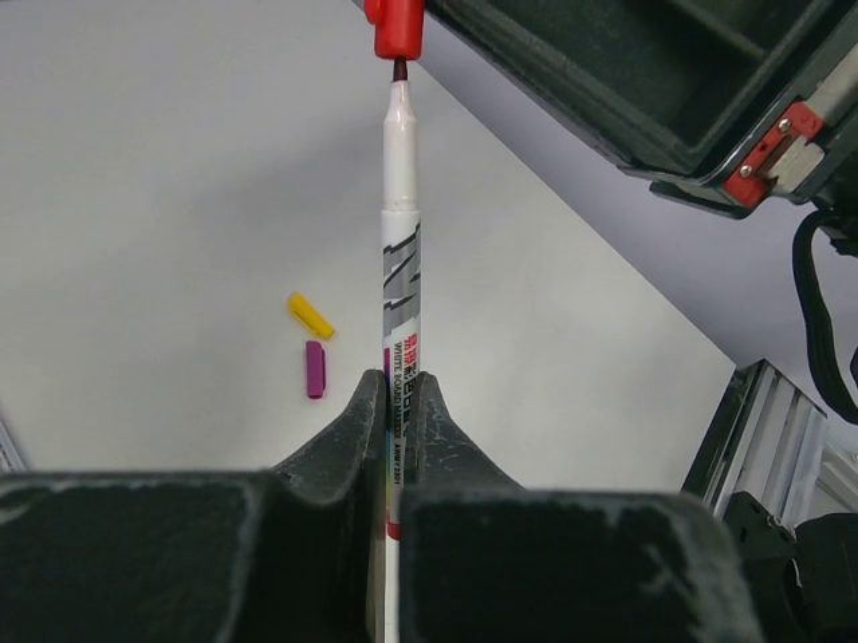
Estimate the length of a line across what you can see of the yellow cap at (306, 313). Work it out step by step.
Actual span: about 4.3 cm
Edge pixels: (289, 297), (329, 336)
Span in the image = sqrt((329 - 289)^2 + (336 - 297)^2) = 56 px
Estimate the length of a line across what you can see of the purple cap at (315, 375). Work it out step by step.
Actual span: about 4.2 cm
Edge pixels: (315, 342), (315, 398)
Span in the image = 398 - 342 = 56 px
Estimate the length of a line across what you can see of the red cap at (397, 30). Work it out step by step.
Actual span: about 1.0 cm
Edge pixels: (376, 30), (421, 30)
Span in the image = 421 - 376 = 45 px
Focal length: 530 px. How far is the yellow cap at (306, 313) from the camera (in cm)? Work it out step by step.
Depth = focal length * actual span / span in the image = 530 * 4.3 / 56 = 40.7 cm
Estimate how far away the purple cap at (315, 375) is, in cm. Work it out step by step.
Depth = focal length * actual span / span in the image = 530 * 4.2 / 56 = 39.8 cm
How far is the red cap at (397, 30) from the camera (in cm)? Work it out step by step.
Depth = focal length * actual span / span in the image = 530 * 1.0 / 45 = 11.8 cm
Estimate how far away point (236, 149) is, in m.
0.453
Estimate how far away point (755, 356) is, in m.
0.609
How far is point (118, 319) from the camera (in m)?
0.343
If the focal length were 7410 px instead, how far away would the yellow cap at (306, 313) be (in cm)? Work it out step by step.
Depth = focal length * actual span / span in the image = 7410 * 4.3 / 56 = 569.0 cm
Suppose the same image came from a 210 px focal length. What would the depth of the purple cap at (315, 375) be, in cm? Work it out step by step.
Depth = focal length * actual span / span in the image = 210 * 4.2 / 56 = 15.8 cm
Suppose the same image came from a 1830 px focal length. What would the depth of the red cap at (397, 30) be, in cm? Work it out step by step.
Depth = focal length * actual span / span in the image = 1830 * 1.0 / 45 = 40.7 cm
